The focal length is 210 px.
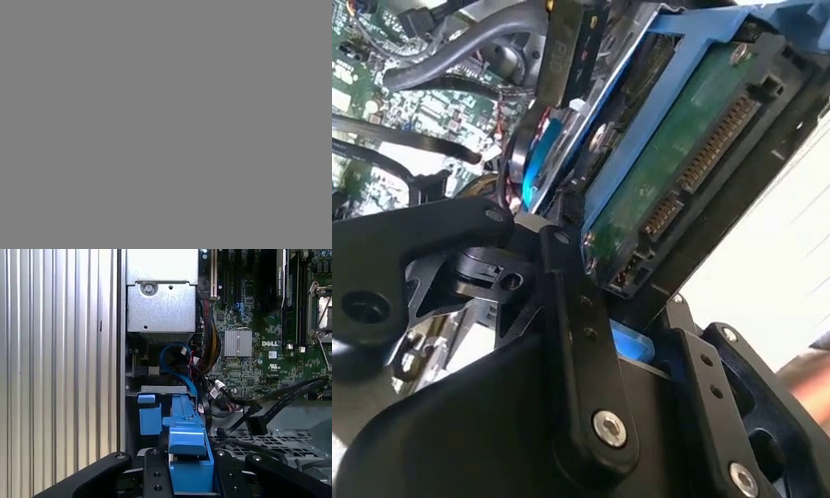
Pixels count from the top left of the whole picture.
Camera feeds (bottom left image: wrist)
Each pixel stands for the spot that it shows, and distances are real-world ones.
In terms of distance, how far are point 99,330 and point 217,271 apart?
0.217m

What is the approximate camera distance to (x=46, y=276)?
35.1 centimetres

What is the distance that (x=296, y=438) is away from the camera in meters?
0.330

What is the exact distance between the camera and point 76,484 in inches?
3.25

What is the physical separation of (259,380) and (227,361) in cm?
6.1

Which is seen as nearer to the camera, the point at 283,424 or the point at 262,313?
the point at 262,313

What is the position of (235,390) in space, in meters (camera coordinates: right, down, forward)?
(0.112, 0.024, 0.332)

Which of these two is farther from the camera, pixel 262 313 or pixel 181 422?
pixel 262 313

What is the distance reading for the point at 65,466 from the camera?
355 mm

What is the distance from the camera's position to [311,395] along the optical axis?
12.90 inches

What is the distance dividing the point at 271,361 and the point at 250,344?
4.7cm

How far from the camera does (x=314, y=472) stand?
213mm

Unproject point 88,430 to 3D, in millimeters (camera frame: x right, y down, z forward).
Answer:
(-135, 95, 354)

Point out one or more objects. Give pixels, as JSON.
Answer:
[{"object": "blue wire", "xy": [162, 359]}]

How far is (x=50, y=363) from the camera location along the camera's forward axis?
0.352 metres

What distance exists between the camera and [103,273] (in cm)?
35.2

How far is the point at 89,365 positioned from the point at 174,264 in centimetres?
23.5

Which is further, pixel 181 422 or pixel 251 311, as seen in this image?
pixel 251 311
